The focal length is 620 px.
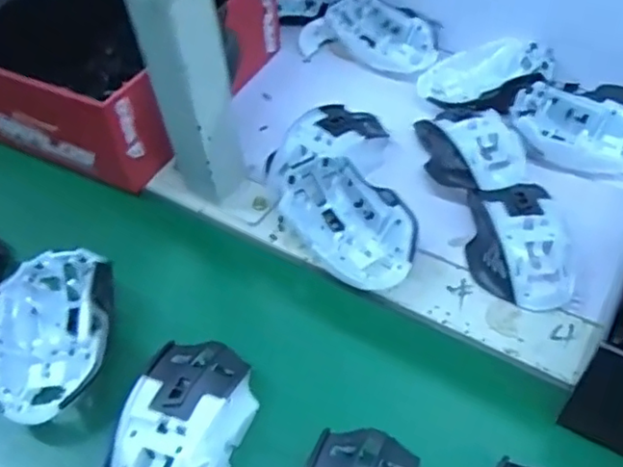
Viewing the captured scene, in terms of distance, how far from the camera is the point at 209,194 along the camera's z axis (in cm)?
49.1

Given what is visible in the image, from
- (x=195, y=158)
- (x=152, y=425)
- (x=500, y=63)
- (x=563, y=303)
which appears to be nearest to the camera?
(x=152, y=425)

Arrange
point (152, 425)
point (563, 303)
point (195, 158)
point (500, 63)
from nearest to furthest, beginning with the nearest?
point (152, 425) → point (563, 303) → point (195, 158) → point (500, 63)

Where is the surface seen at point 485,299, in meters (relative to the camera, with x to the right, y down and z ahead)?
(0.120, 0.046, 0.427)

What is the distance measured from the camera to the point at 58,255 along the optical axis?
425 millimetres

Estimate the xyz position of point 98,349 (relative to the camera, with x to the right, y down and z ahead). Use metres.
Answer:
(-0.130, 0.071, 0.381)

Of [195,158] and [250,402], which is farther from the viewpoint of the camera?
[195,158]

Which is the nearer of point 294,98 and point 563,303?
point 563,303

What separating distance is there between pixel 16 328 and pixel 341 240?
0.227 metres

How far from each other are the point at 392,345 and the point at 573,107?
0.251 metres

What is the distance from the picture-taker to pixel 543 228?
1.400ft

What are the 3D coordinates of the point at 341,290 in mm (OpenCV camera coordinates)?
(22, 42, 456)

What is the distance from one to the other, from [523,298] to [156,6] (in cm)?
29.5

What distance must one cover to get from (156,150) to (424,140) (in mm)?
218

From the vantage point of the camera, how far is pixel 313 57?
624mm

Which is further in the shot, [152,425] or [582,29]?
[582,29]

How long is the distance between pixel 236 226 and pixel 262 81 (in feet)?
0.600

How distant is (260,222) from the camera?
48.0 cm

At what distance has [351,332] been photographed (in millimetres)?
471

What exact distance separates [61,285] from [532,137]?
14.39 inches

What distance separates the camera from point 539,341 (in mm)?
402

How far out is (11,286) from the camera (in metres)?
0.410

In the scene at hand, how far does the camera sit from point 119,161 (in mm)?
484
